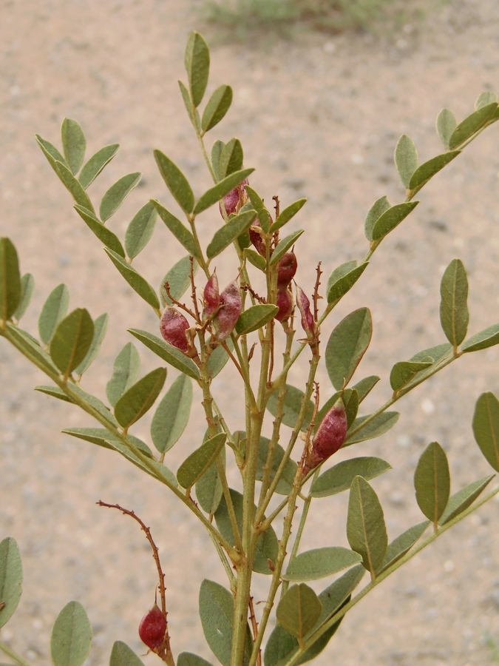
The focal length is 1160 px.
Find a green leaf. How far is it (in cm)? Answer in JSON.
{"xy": [366, 525], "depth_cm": 29.2}
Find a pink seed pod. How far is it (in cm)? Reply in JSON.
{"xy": [328, 436], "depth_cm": 29.0}
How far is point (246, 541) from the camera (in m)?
0.30
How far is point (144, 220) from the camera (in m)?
0.33
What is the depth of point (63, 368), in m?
0.27
